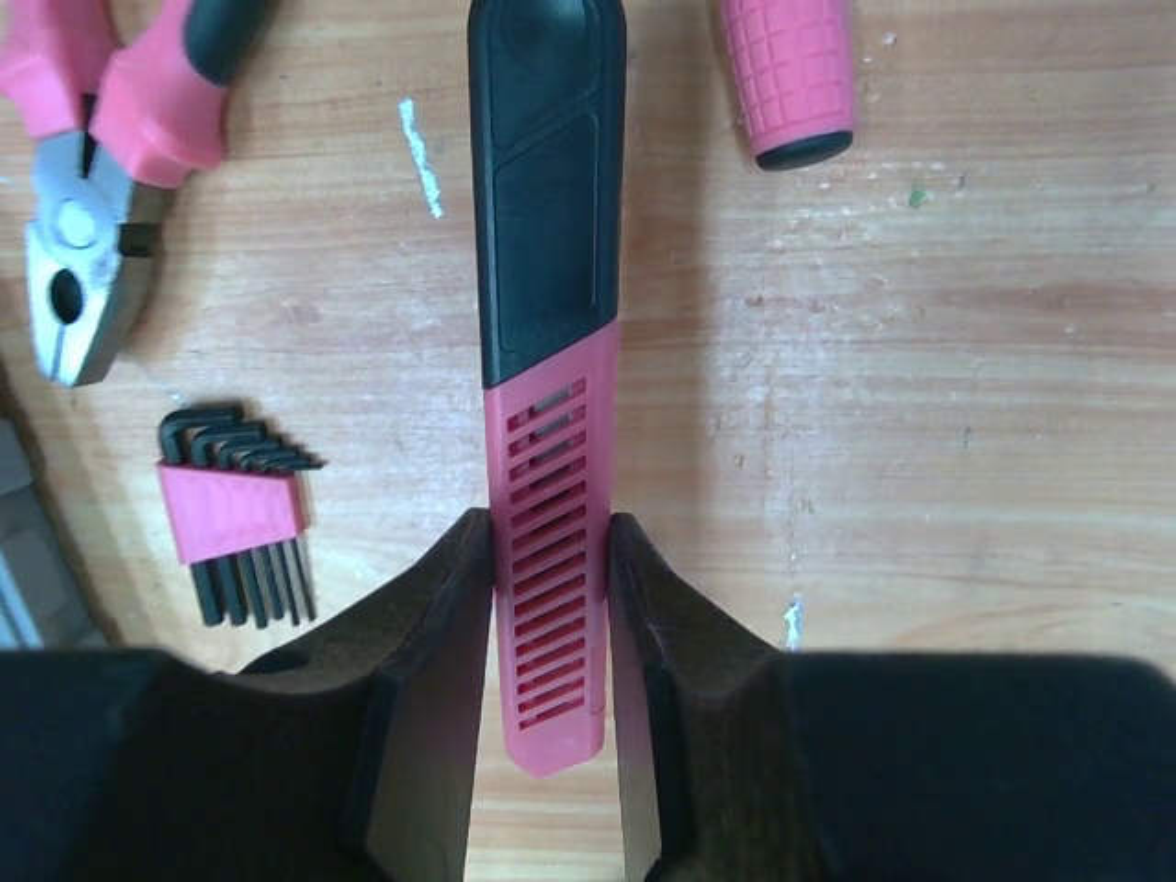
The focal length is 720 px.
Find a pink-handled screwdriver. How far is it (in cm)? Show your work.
Pixel: (791, 46)
Endpoints: (737, 87), (852, 72)
Span in pixels = sqrt((852 - 737)^2 + (87 - 72)^2) = 116 px
True span ≈ 2.0 cm
Depth = focal length * true span / span in pixels = 720 * 2.0 / 116 = 12.4 cm
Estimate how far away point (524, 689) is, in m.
0.149
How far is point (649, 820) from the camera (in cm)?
6.3
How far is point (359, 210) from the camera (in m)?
0.165
